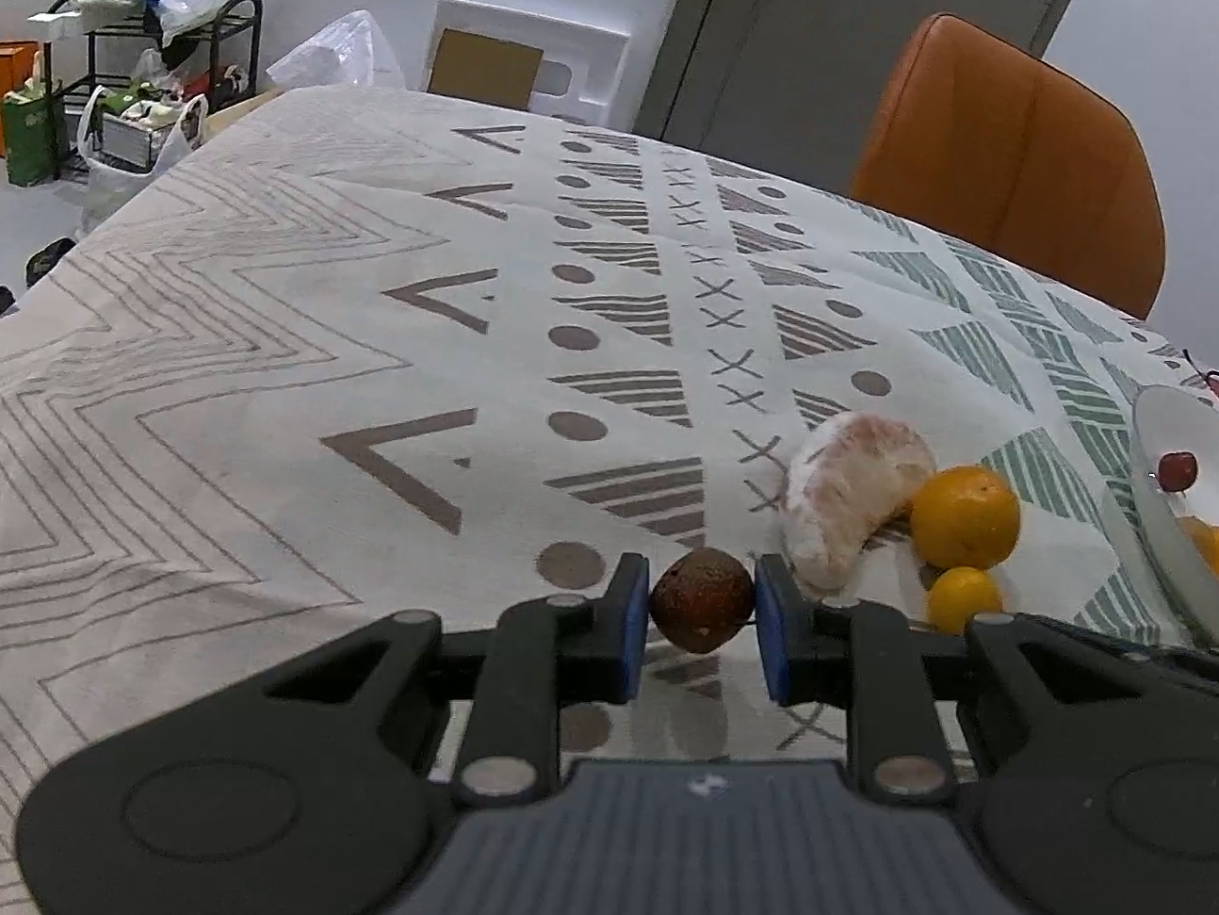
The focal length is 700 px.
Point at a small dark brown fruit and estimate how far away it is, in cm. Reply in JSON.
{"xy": [702, 598], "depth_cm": 13.5}
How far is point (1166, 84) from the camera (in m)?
1.07
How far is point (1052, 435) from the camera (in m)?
0.32
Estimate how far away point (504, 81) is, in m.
1.42
